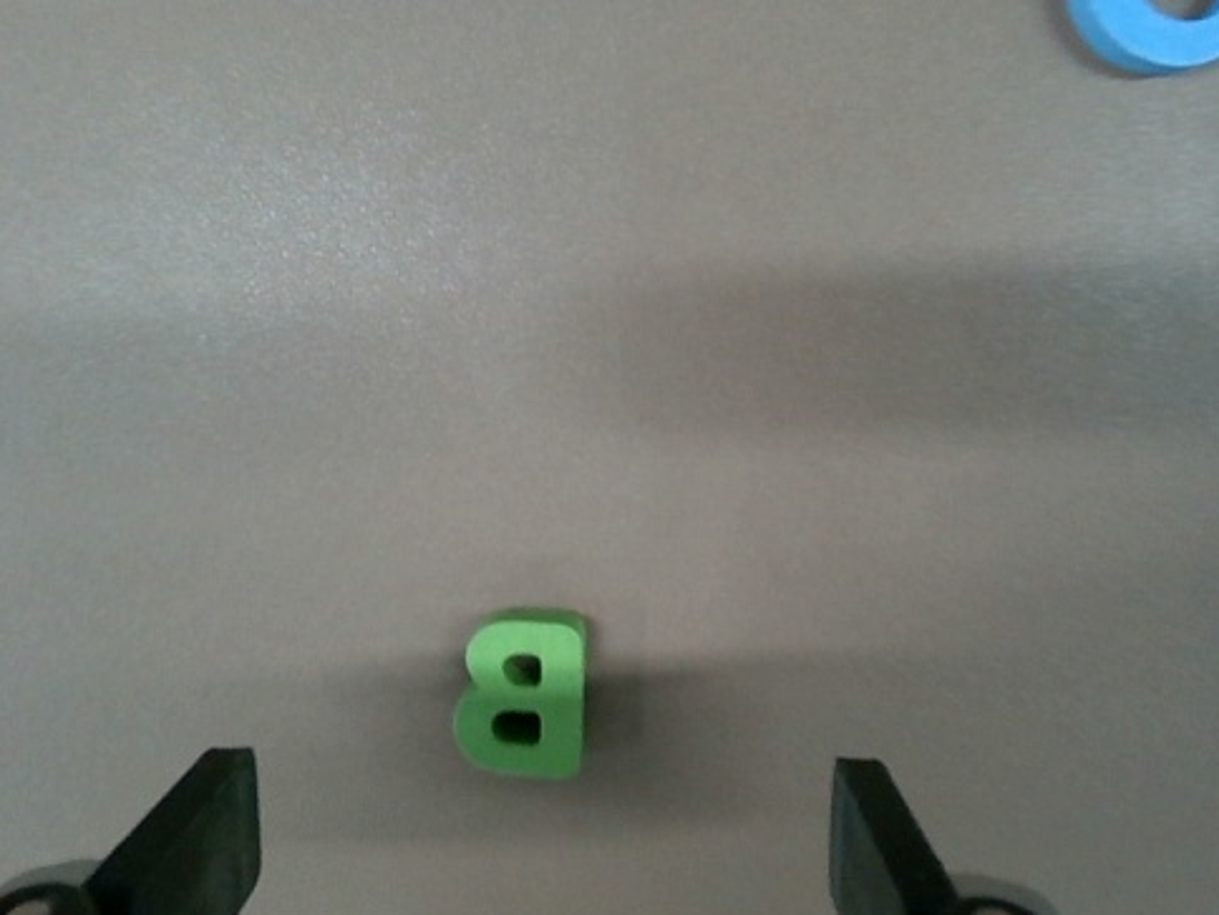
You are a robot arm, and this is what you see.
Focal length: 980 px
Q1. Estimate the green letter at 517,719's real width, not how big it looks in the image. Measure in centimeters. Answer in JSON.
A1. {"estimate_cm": 2.2}

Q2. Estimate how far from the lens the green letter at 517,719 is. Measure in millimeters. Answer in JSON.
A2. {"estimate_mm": 192}

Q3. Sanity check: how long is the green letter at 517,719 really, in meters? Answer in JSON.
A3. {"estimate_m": 0.032}

